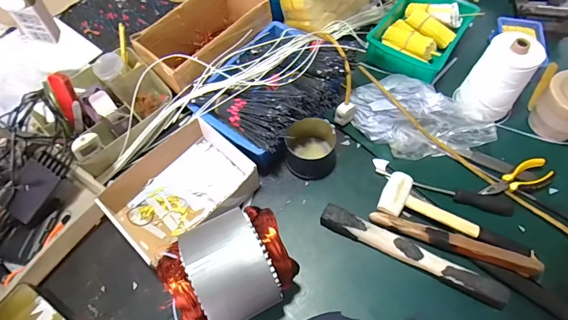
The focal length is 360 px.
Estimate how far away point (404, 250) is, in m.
0.599
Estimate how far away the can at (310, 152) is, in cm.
71.2
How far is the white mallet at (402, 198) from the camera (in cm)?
64.2
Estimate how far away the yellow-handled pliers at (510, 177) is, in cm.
67.1
